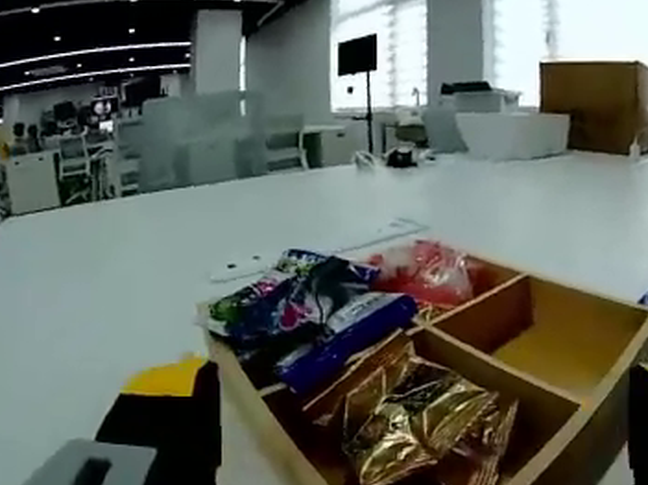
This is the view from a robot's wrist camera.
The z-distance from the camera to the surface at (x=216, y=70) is 205.9 inches.
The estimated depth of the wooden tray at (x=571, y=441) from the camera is 4.2 inches.
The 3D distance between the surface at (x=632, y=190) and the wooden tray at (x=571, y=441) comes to 30.0 inches.
